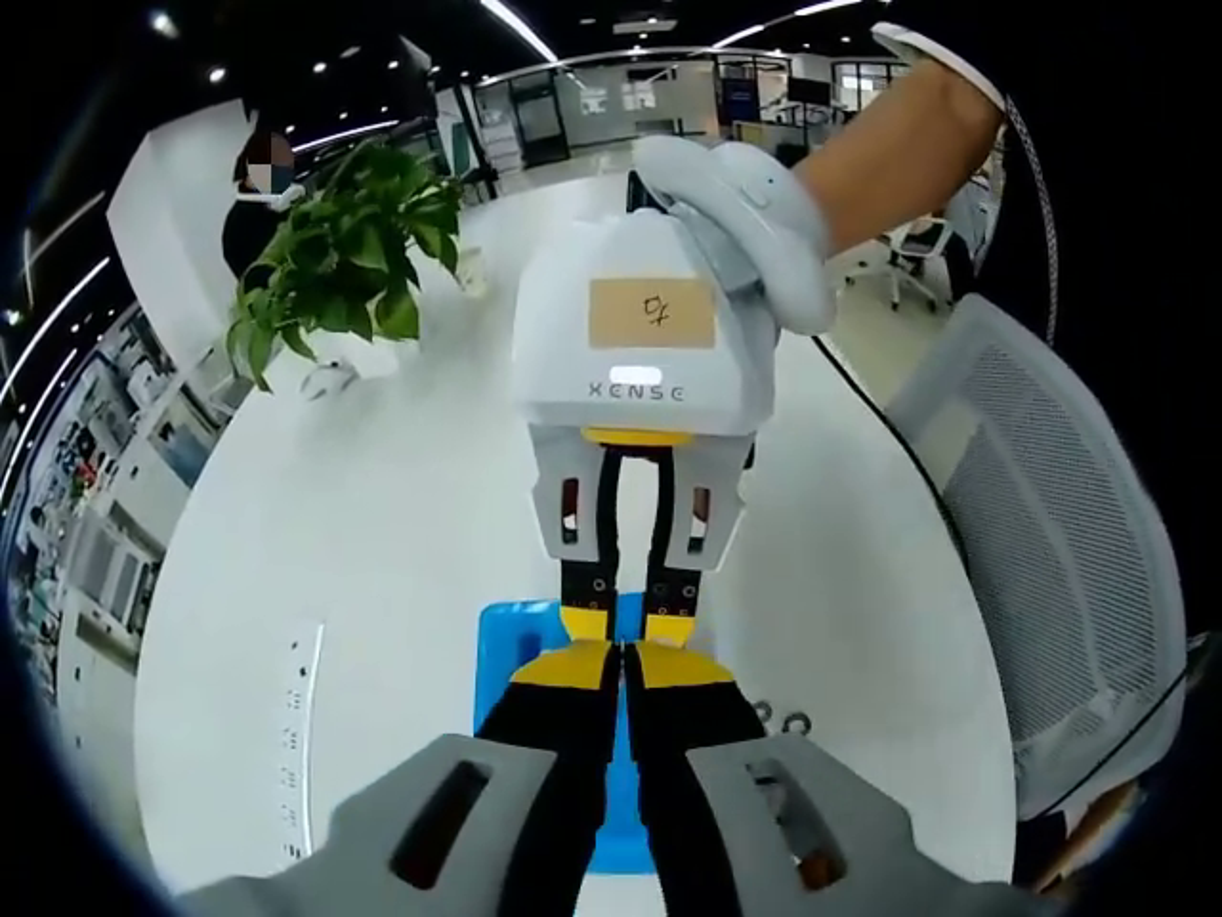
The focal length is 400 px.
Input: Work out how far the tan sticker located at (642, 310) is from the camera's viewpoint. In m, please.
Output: About 0.08 m
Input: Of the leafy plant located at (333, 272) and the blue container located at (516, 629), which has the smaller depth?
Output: The blue container
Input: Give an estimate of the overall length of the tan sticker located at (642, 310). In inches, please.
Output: About 1 in
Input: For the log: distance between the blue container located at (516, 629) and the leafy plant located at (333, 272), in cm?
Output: About 46 cm
